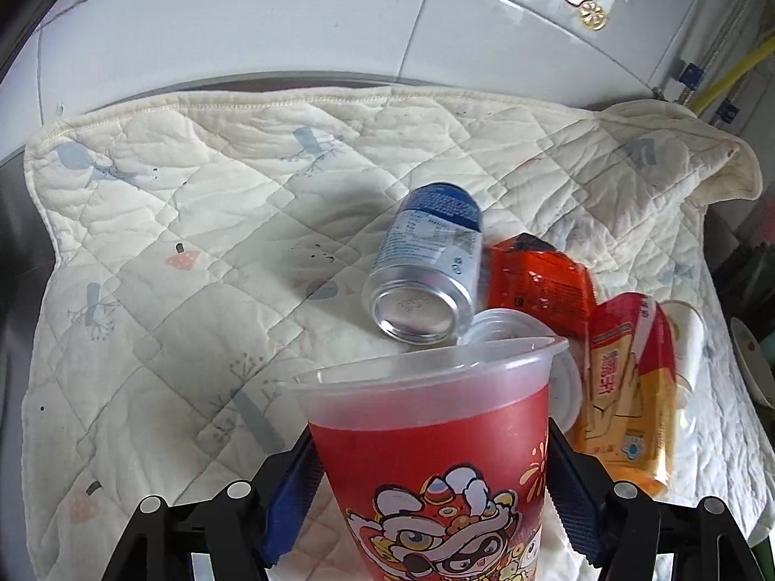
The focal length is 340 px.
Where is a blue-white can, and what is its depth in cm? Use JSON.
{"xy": [423, 283], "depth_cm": 17.1}
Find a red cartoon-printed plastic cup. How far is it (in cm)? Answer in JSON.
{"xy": [431, 443], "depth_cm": 7.2}
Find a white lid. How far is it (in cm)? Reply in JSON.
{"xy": [492, 325], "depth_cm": 22.9}
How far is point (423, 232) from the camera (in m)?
0.193
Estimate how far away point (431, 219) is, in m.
0.201
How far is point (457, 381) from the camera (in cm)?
7.1
